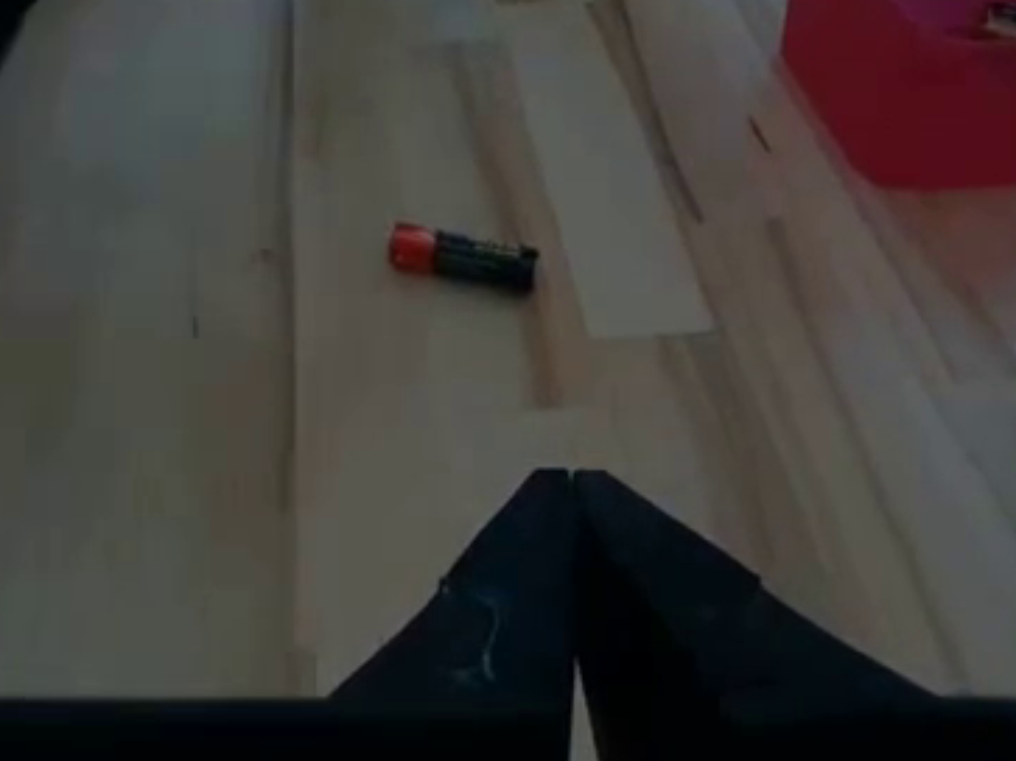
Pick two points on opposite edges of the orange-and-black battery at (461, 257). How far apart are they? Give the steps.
Physical size ~ 4.8 cm
Endpoints: (391, 245), (534, 271)
Apparent size = sqrt((534 - 391)**2 + (271 - 245)**2) = 145 px
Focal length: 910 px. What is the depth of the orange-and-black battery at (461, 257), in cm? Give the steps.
Depth = focal length * physical size / apparent size = 910 * 4.8 / 145 = 30.1 cm
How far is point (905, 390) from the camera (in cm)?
28.1
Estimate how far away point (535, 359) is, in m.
0.283
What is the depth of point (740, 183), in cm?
34.2
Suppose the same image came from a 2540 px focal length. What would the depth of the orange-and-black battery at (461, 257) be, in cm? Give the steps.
Depth = focal length * physical size / apparent size = 2540 * 4.8 / 145 = 84.1 cm
